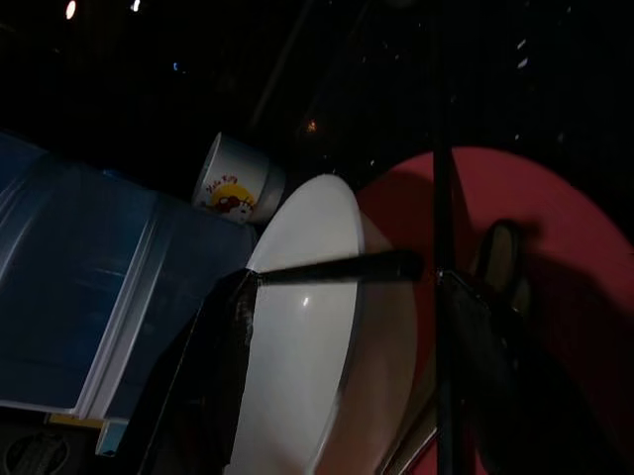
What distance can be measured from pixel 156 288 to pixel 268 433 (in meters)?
0.19

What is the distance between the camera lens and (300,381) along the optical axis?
23.9 cm

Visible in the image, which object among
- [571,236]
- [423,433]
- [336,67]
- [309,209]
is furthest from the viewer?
[336,67]

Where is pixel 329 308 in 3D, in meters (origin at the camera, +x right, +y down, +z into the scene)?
(0.006, 0.044, 0.244)

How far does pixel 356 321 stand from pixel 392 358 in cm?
2.4

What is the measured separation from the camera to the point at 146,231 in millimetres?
377

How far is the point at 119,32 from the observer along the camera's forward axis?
41.7 centimetres

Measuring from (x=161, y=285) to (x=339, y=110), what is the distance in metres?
0.23

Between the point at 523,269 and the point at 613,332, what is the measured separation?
0.103 ft

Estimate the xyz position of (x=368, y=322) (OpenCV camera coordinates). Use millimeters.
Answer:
(16, 28, 128)

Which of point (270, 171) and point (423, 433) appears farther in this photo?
point (270, 171)

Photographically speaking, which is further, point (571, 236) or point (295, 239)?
point (295, 239)

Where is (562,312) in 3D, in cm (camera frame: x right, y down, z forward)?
(7.1, 2.2, 11.7)

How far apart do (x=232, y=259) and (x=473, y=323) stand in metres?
0.35

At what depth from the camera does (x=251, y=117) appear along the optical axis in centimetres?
47.8

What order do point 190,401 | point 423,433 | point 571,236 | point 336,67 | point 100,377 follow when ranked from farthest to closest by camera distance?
1. point 336,67
2. point 100,377
3. point 423,433
4. point 571,236
5. point 190,401

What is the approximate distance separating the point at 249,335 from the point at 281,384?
0.496ft

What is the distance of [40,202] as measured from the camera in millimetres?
330

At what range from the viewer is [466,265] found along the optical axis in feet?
0.51

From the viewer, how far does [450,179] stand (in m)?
0.17

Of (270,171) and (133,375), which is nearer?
(133,375)

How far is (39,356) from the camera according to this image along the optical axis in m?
0.40

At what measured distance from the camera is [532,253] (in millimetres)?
129
